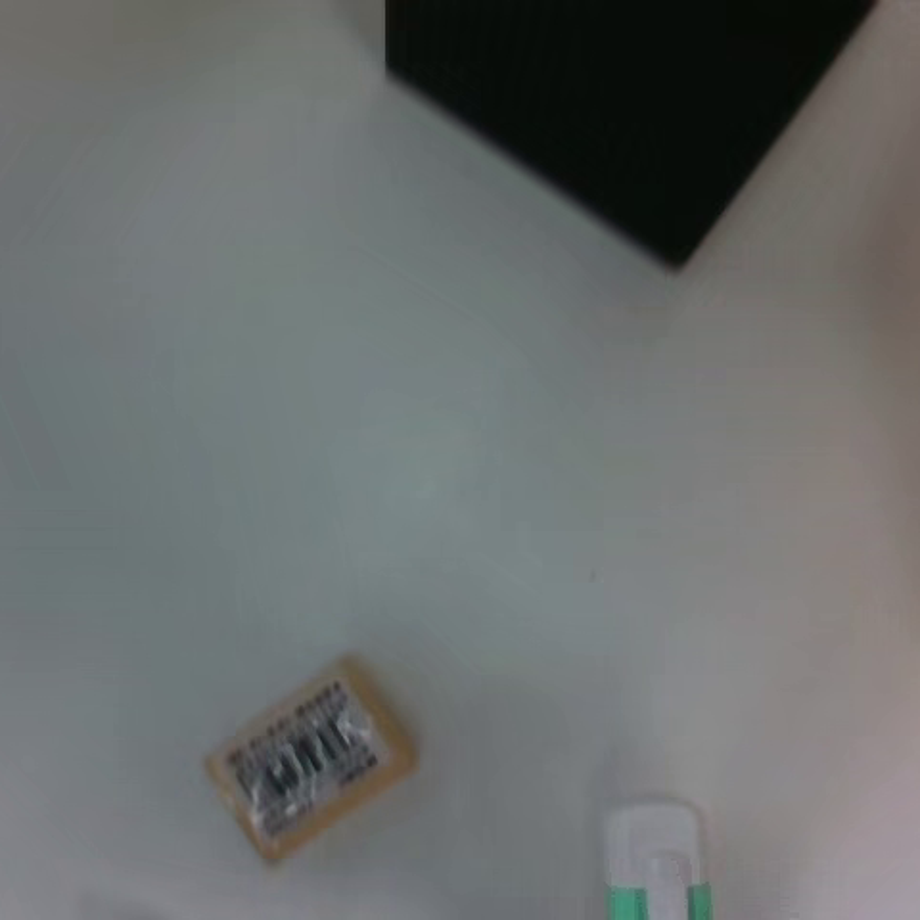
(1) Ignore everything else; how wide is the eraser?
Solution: approx. 2.2 cm
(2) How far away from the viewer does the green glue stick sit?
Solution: approx. 20.5 cm
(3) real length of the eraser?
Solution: approx. 3.3 cm
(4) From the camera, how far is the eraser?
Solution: approx. 20.4 cm
